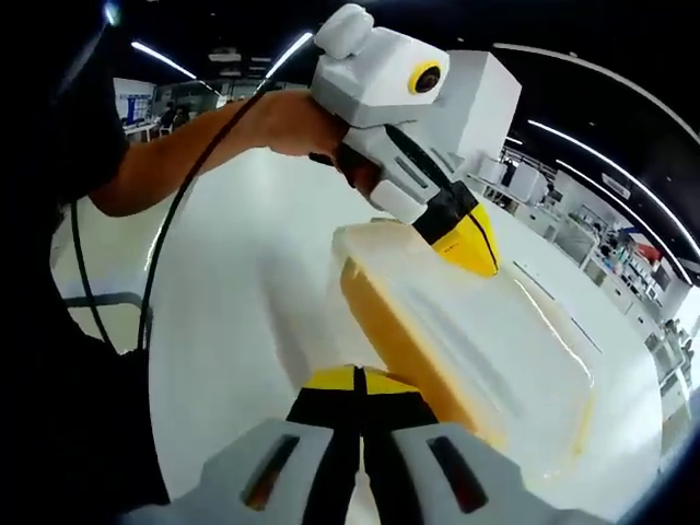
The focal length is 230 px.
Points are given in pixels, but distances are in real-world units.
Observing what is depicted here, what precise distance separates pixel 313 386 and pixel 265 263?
17.0cm

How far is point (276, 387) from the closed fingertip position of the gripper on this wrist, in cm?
7.2

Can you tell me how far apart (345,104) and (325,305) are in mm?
161

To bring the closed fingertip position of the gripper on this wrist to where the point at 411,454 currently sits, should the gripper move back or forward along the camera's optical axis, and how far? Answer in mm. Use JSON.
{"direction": "back", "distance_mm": 81}

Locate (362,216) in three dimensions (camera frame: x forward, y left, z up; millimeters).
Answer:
(387, -1, 86)

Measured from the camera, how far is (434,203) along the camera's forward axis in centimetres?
13.6

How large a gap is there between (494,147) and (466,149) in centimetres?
65.4

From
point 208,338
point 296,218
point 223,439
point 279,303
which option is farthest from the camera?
point 296,218

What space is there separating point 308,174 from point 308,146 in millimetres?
414

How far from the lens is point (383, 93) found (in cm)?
10.6

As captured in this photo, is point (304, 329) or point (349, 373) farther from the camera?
point (304, 329)

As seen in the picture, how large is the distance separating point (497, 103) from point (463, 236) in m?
3.515

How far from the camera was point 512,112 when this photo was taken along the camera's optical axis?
7.684ft

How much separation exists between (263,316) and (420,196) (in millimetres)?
149

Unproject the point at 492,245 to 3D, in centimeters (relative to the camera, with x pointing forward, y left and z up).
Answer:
(14.7, -9.4, 1.5)

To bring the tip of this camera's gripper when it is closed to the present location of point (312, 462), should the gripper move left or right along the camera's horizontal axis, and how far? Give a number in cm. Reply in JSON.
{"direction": "left", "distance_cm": 2.5}

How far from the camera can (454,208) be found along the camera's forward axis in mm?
139

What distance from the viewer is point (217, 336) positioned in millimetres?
145

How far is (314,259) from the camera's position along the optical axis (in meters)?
0.254

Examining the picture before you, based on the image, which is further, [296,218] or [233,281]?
[296,218]

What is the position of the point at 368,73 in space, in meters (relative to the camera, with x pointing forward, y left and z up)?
(0.096, -0.003, 0.109)

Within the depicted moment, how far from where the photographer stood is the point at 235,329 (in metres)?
0.155

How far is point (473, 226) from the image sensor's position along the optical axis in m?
0.141

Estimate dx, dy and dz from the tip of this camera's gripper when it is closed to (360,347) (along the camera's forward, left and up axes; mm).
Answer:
(48, 13, -8)

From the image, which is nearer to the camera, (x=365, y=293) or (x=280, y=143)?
(x=365, y=293)

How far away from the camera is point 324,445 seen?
1.99 inches

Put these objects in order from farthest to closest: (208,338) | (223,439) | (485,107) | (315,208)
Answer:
(485,107) → (315,208) → (208,338) → (223,439)
